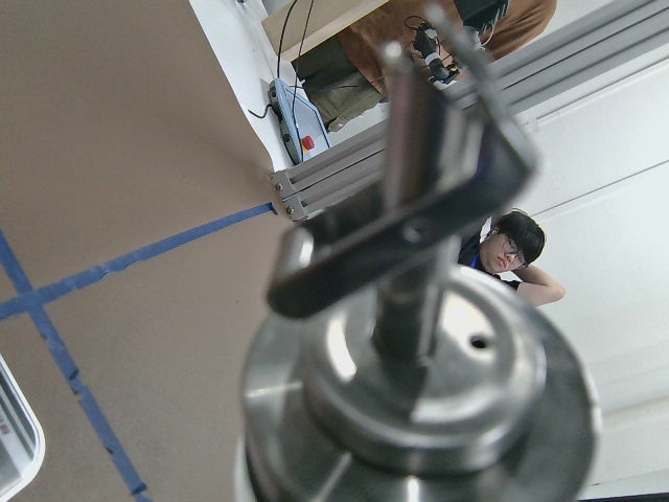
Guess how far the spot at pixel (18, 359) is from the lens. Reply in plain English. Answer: It's 25.6 cm away.
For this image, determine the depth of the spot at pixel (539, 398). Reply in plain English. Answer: It's 11.9 cm away.
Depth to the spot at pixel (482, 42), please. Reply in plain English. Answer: The depth is 120.4 cm.
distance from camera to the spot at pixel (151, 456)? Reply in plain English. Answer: 30.5 cm, roughly.
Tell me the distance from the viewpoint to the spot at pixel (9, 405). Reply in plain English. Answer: About 22.4 cm from the camera.
